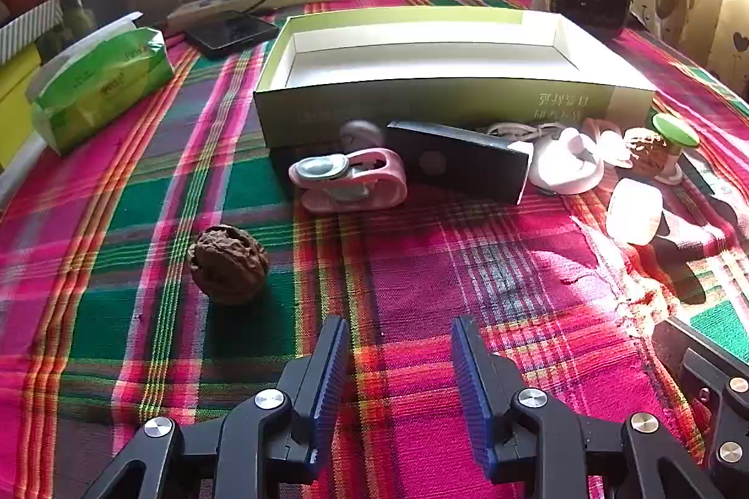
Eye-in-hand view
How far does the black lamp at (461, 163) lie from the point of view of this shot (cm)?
~16.4 cm

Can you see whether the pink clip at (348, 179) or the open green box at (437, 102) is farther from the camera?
the open green box

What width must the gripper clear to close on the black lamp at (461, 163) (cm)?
~2.8 cm

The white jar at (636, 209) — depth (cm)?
~13.9 cm

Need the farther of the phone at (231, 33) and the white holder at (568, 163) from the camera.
the phone

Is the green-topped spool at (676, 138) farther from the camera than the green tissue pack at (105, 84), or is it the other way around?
the green tissue pack

